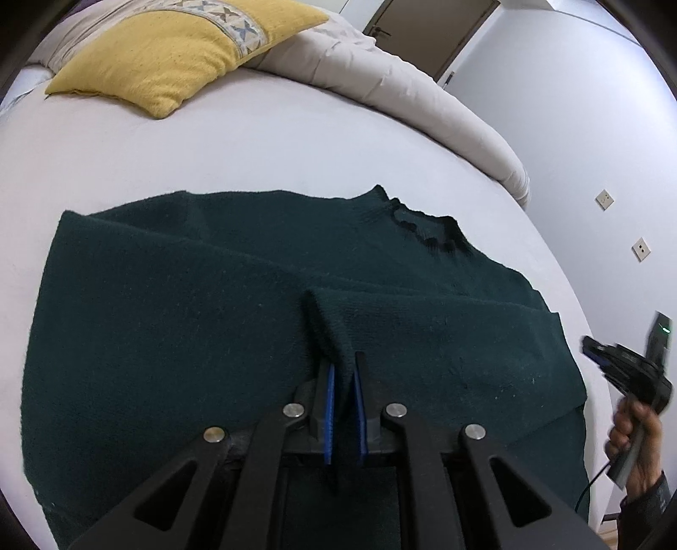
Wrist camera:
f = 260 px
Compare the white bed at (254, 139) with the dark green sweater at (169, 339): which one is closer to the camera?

The dark green sweater

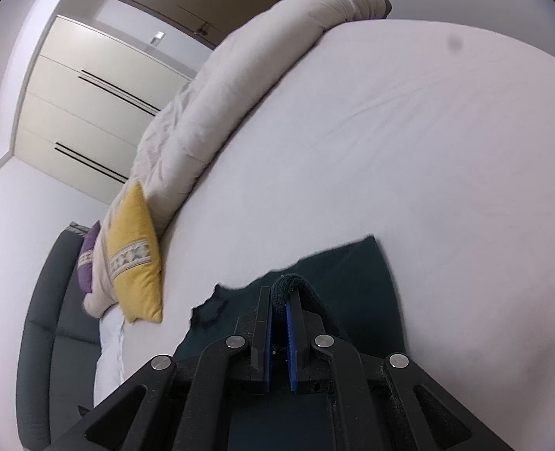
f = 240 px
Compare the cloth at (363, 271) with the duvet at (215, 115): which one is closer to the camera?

The cloth

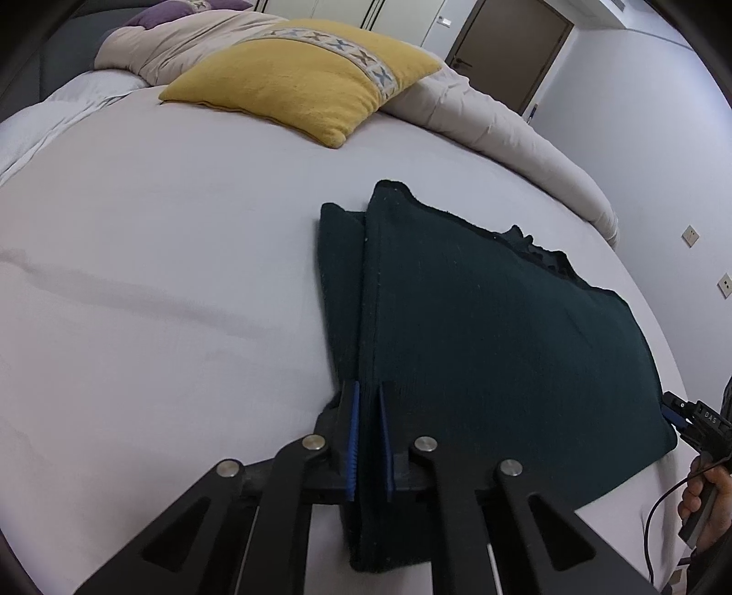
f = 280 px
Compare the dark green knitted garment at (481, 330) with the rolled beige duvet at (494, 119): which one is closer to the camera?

The dark green knitted garment

